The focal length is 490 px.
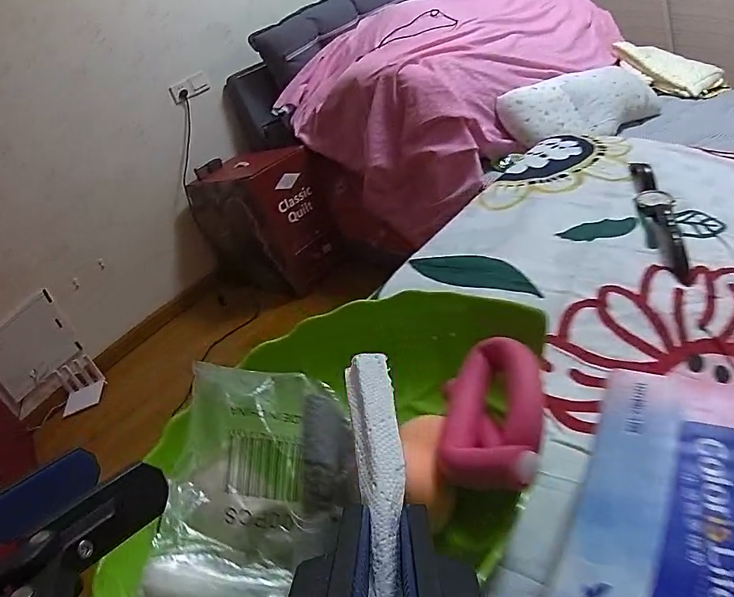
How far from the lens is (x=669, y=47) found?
2736 mm

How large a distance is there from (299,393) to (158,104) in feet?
6.72

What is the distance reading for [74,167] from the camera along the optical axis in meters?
1.69

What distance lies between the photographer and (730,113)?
144.2 centimetres

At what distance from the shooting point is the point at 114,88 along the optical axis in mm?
1698

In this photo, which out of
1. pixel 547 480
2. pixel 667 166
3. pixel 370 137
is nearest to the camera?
pixel 547 480

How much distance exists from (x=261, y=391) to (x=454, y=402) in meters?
0.08

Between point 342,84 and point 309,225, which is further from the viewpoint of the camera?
point 309,225

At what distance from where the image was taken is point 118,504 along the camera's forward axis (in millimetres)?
122

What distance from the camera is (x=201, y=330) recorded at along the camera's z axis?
1926 millimetres

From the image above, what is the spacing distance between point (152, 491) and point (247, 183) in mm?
1631

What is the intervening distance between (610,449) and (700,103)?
2.12 m

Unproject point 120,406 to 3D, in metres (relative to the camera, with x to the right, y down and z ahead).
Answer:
(-0.962, 0.378, 1.686)

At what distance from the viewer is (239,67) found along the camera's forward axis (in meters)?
2.00

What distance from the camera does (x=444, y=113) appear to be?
129.4 cm

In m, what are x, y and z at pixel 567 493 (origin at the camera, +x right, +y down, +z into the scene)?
(0.086, 0.080, 0.182)

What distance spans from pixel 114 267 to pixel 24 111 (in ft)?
2.65

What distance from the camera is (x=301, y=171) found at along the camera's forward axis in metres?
1.75

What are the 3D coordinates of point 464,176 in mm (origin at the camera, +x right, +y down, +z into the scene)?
(270, -351, 1336)

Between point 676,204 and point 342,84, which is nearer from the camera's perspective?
point 676,204

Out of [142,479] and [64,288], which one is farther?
[64,288]

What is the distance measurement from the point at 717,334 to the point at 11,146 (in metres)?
2.15

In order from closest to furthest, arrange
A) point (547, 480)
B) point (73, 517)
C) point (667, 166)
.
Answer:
1. point (73, 517)
2. point (547, 480)
3. point (667, 166)
